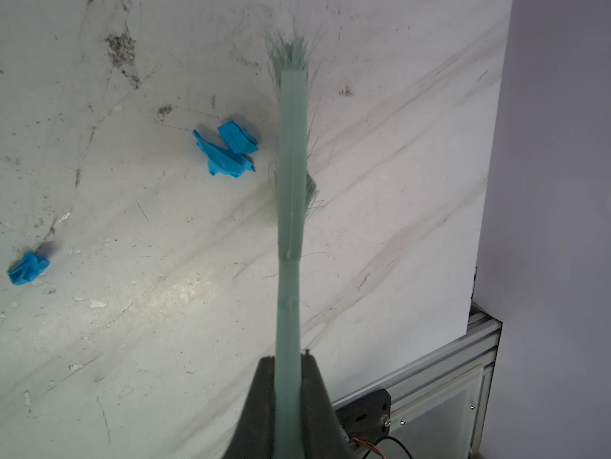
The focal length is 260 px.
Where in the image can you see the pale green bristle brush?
[291,159]

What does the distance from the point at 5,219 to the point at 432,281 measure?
0.379m

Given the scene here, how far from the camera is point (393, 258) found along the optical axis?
0.283 metres

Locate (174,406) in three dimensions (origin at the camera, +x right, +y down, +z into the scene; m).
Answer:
(-0.112, 0.140, 0.213)

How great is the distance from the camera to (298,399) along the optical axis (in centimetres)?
7.4

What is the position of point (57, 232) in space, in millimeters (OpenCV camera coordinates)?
(-154, 2, 147)

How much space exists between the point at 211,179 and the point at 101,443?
212mm

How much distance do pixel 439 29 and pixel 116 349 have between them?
1.182ft

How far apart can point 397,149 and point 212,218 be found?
178 mm

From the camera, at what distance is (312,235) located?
9.07 inches

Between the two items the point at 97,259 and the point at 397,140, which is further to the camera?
the point at 397,140

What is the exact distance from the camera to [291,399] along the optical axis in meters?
0.074

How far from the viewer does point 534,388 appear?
1.340 feet

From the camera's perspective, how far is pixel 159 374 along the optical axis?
20.0 centimetres

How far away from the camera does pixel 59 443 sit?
17.9 centimetres

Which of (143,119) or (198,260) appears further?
(198,260)

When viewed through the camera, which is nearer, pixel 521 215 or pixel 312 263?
pixel 312 263

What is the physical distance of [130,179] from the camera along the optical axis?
15.8 centimetres
